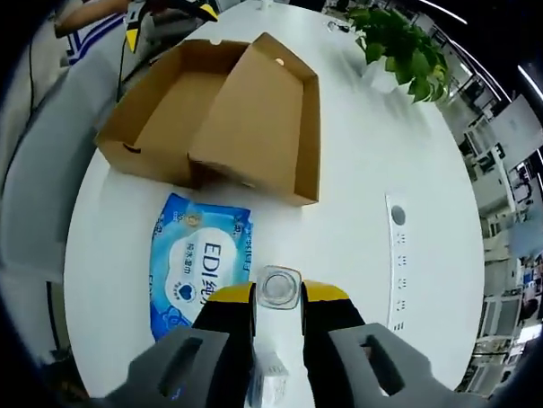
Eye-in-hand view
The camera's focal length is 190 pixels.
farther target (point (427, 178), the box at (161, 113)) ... point (427, 178)
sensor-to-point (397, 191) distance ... 32 cm
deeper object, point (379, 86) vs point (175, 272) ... point (379, 86)
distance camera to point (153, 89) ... 25 cm
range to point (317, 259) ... 25 cm
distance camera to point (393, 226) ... 29 cm
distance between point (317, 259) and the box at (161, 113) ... 37 cm
